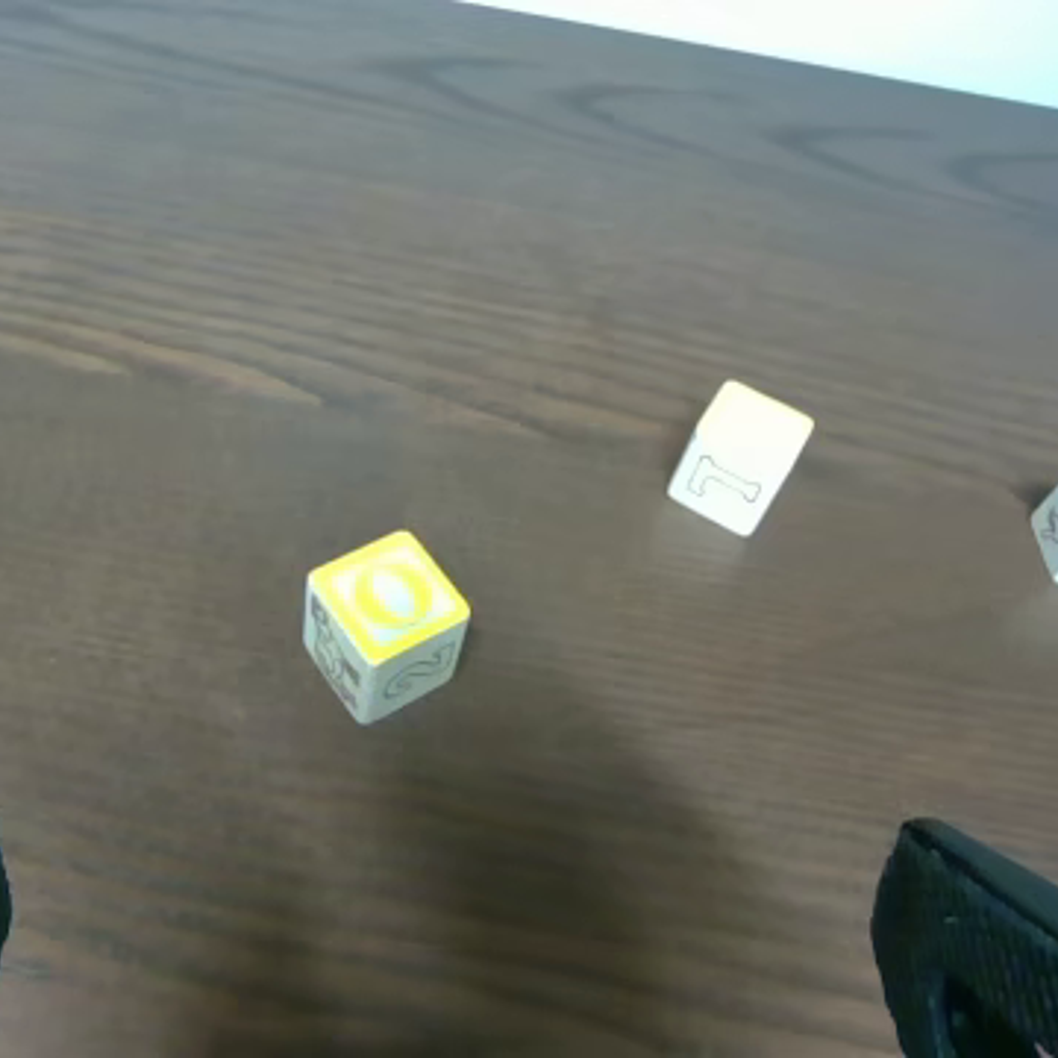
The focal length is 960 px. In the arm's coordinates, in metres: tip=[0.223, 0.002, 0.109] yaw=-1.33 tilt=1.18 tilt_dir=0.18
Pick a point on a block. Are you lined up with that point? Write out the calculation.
Block: at (383, 606)
Going straight down, the gripper lands: below the picture
Error right in the picture ~ 0.002 m
Error up in the picture ~ 0.098 m
Picture right, in the arm's axes = (cos(yaw), sin(yaw)) = (cos(-1.33), sin(-1.33)) = (0.238, -0.971)
Picture up, in the arm's axes = (-sin(yaw), cos(yaw)) = (0.971, 0.238)
Move = error right * picture right + error up * picture up = 0.002 * (0.238, -0.971) + 0.098 * (0.971, 0.238) = (0.096, 0.021) m
Target = tip + move = (0.223, 0.002) + (0.096, 0.021) = (0.319, 0.023) m
Distance to move = sqrt(0.096**2 + 0.021**2) = 0.098 m
Lined up (within 0.02 m)? 0.098 >= 0.02, so no
